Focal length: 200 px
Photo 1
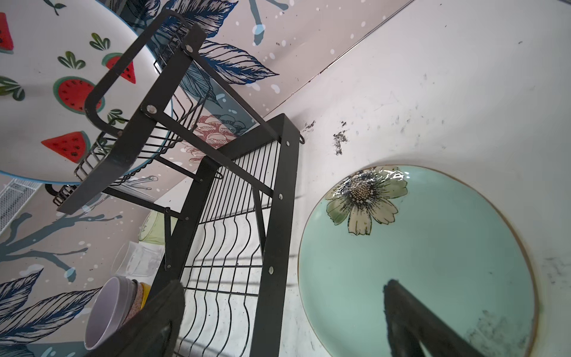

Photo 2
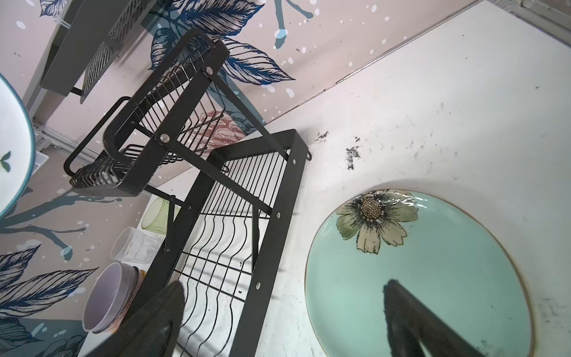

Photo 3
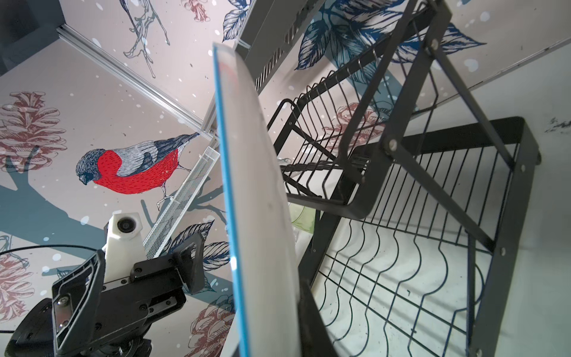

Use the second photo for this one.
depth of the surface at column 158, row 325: 75 millimetres.
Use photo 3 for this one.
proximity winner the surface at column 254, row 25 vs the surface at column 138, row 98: The surface at column 254, row 25.
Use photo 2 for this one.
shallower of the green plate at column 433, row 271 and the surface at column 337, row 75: The green plate at column 433, row 271.
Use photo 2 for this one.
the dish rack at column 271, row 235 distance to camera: 296 millimetres.
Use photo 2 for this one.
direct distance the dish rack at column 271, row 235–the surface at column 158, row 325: 225 millimetres.
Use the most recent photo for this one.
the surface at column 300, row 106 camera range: 406 millimetres.
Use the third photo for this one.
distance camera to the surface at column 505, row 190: 253 millimetres.
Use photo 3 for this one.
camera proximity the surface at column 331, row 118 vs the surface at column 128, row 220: The surface at column 128, row 220.
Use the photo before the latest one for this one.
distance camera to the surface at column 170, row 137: 196 millimetres.
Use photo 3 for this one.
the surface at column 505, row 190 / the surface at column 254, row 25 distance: 502 millimetres.
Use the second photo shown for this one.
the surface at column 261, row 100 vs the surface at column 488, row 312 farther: The surface at column 261, row 100.
